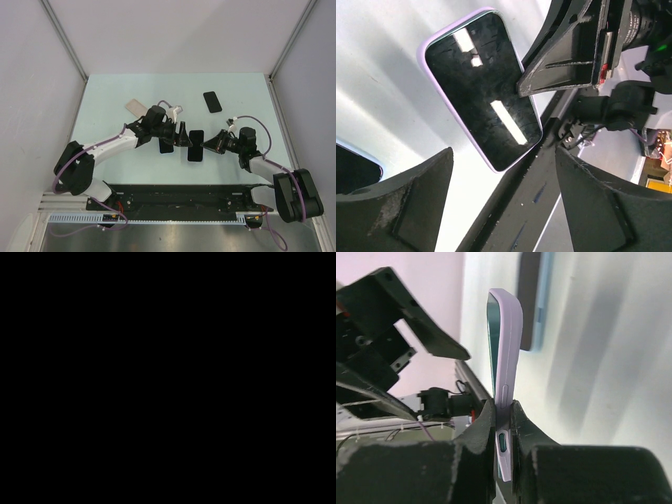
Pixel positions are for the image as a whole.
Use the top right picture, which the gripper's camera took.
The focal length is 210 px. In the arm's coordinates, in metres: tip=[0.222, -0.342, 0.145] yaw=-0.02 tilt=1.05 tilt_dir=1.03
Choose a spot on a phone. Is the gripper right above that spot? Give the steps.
Phone: at (480, 88)
Spot straight below the gripper: (430, 140)
Gap right in the image ≈ 0.004 m
Gap up in the image ≈ 0.050 m
Image right, in the arm's axes = (cos(yaw), sin(yaw)) = (cos(-0.02), sin(-0.02)) = (1.000, -0.020)
Image up, in the arm's axes = (-sin(yaw), cos(yaw)) = (0.020, 1.000)
Move = gap right · image right + gap up · image up = 0.004 · (1.000, -0.020) + 0.050 · (0.020, 1.000) = (0.005, 0.050) m
Target = tip + move = (0.222, -0.342) + (0.005, 0.050) = (0.227, -0.292) m
Distance to move = √(0.005² + 0.050²) = 0.050 m
Lined up (within 0.02 m)? 0.050 ≥ 0.02, so no
